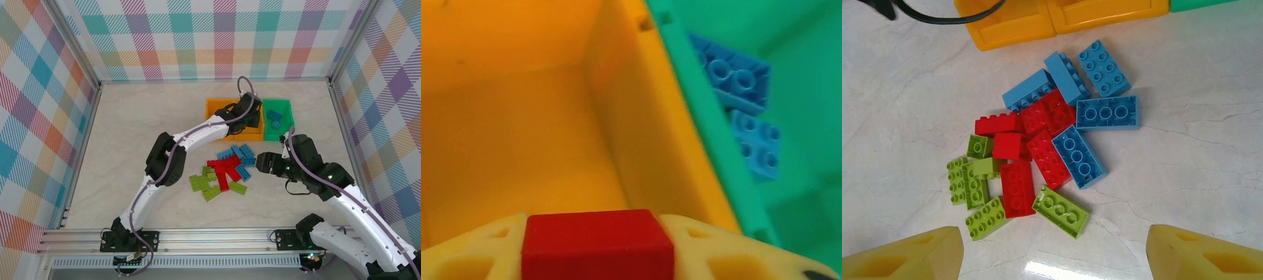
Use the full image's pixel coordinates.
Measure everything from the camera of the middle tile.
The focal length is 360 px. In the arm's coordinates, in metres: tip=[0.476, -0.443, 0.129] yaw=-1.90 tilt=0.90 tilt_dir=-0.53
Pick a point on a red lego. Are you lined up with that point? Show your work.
Red lego: pixel (597, 256)
Going straight down, the gripper lands at: (598, 235)
Error right in the image: about -0.006 m
Error up in the image: about -0.005 m
Image right, in the arm's axes = (cos(yaw), sin(yaw)) = (cos(-1.90), sin(-1.90)) = (-0.323, -0.946)
Image up, in the arm's axes = (-sin(yaw), cos(yaw)) = (0.946, -0.323)
Move = error right * image right + error up * image up = -0.006 * (-0.323, -0.946) + (-0.005) * (0.946, -0.323) = (-0.003, 0.007) m
New position = tip + move = (0.476, -0.443) + (-0.003, 0.007) = (0.473, -0.436) m
Distance to move = sqrt((-0.003)^2 + 0.007^2) = 0.008 m
Lined up (within 0.02 m)? 0.008 < 0.02, so yes
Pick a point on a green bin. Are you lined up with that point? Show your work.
Green bin: pixel (821, 42)
Going straight down, the gripper lands at: (598, 235)
Error right in the image: about 0.140 m
Error up in the image: about 0.104 m
Image right, in the arm's axes = (cos(yaw), sin(yaw)) = (cos(-1.90), sin(-1.90)) = (-0.323, -0.946)
Image up, in the arm's axes = (-sin(yaw), cos(yaw)) = (0.946, -0.323)
Move = error right * image right + error up * image up = 0.140 * (-0.323, -0.946) + 0.104 * (0.946, -0.323) = (0.053, -0.166) m
New position = tip + move = (0.476, -0.443) + (0.053, -0.166) = (0.529, -0.609) m
Distance to move = sqrt(0.053^2 + (-0.166)^2) = 0.174 m
Lined up (within 0.02 m)? 0.174 >= 0.02, so no
